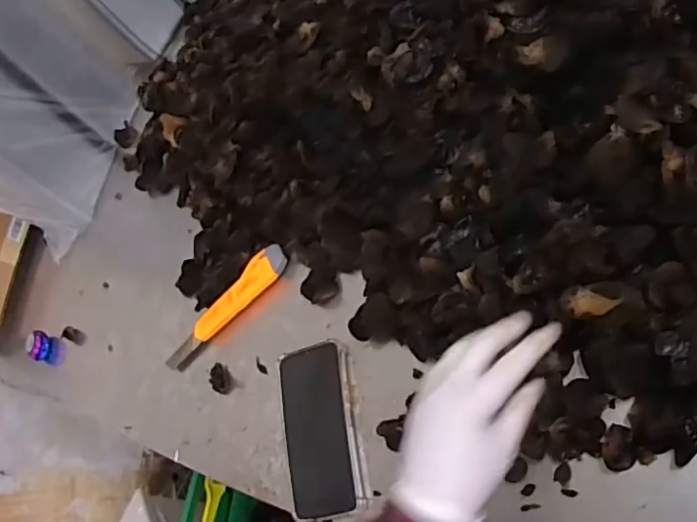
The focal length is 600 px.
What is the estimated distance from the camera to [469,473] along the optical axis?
0.340 m

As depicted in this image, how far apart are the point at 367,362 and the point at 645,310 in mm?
273

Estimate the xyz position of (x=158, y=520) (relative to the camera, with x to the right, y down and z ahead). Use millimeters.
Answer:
(-547, 627, 1421)

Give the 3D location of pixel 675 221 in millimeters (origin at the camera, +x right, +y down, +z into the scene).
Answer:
(244, -34, 405)

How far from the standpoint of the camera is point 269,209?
0.685 metres

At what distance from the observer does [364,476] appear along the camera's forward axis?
522mm

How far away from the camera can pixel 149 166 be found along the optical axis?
912mm

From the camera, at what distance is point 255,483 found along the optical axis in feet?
1.951

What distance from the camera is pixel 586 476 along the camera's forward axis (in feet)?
1.389

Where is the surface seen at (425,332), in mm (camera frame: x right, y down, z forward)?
(68, 62, 524)

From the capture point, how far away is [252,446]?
61.3 cm

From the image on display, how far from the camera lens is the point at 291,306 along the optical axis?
0.645m

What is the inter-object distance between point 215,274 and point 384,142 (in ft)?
0.875

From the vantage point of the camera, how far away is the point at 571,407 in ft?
1.404
